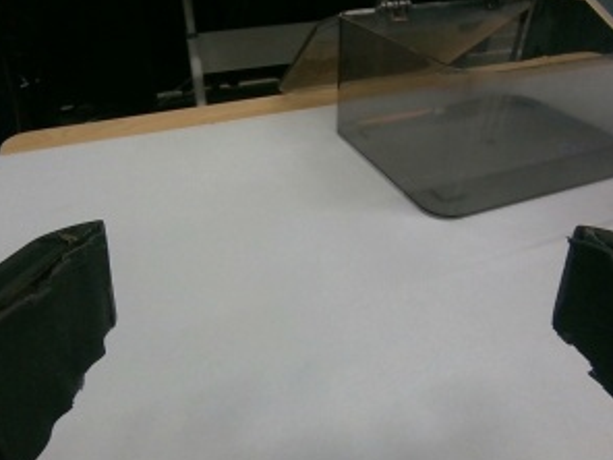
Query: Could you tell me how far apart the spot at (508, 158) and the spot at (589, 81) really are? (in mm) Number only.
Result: 64
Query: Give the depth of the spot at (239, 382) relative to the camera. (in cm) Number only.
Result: 20.3
